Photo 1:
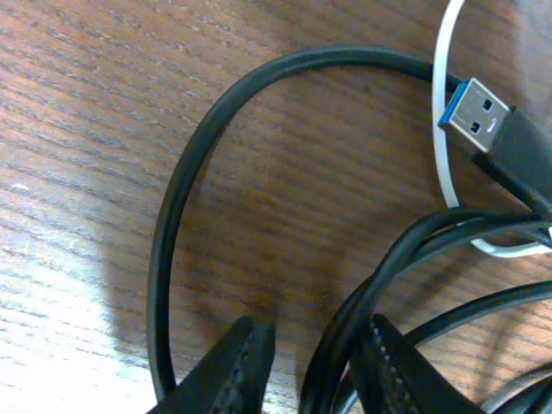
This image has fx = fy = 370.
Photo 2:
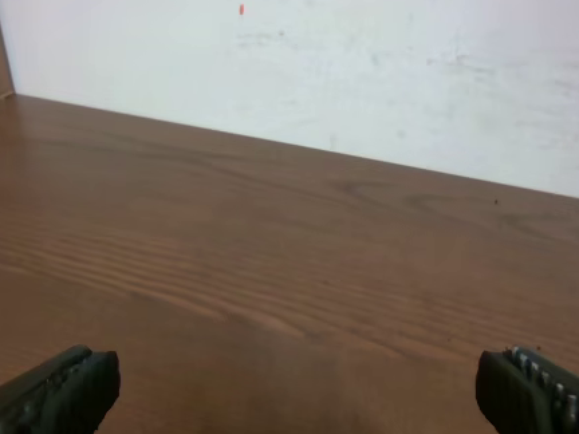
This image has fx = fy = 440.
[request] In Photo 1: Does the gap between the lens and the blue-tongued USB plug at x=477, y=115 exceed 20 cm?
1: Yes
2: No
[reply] 2
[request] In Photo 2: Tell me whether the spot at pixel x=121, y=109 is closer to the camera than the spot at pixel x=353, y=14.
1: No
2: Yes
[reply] 1
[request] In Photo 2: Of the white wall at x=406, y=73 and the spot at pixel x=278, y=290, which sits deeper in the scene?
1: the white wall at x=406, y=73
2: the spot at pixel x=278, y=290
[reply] 1
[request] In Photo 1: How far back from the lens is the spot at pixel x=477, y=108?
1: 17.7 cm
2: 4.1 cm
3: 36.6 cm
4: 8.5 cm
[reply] 4
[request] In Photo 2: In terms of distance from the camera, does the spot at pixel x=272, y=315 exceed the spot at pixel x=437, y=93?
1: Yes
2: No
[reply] 2
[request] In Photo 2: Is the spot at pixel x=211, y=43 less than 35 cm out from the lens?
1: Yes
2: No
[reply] 2
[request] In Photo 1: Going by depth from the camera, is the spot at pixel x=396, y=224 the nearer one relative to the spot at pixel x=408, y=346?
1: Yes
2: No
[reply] 2
